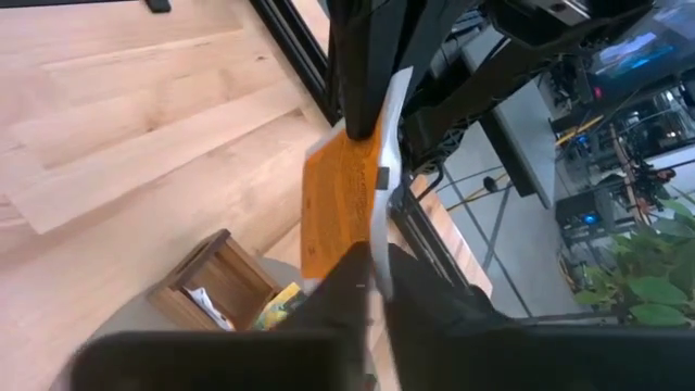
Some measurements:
Prompt: How long would a straight line from pixel (x=64, y=223) to the orange-and-white square tea sachet located at (x=346, y=201) be? (Unit: millimetres) No need to be exact. Just the number.
Response: 295

Prompt: Pixel (x=336, y=358) from pixel (x=512, y=103), distance? (Unit: millimetres) No need to be exact. Just the number.
Response: 1029

Prompt: which is deeper pixel (x=598, y=287) or the orange-and-white square tea sachet located at (x=346, y=201)
Response: pixel (x=598, y=287)

Prompt: How much extra distance from the camera does pixel (x=553, y=293) have compared with pixel (x=345, y=24)? (Unit: millimetres) No need to be exact. Just the number.
Response: 3465

Prompt: How far away from the viewer does pixel (x=64, y=223) sit? (Unit: millimetres) No need to be exact. Just the number.
Response: 298

Prompt: In this photo, does pixel (x=467, y=262) lie less than 300 mm from the point the shot was taken from? Return a boolean.
Response: False

